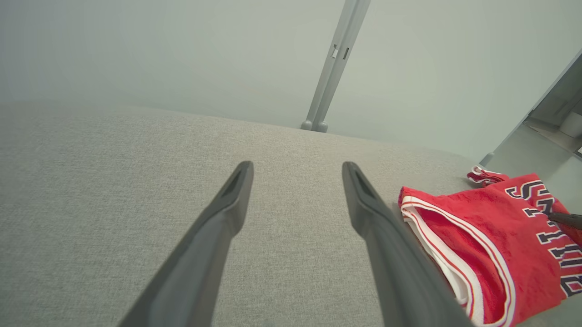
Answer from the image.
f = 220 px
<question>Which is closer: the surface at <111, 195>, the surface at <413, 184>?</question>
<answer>The surface at <111, 195></answer>
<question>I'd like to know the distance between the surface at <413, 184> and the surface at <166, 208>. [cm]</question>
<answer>37.6 cm</answer>
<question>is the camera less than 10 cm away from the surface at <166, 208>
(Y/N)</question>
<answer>N</answer>
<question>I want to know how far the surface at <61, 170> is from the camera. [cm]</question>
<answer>22.6 cm</answer>
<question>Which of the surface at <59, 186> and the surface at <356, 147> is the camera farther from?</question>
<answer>The surface at <356, 147></answer>
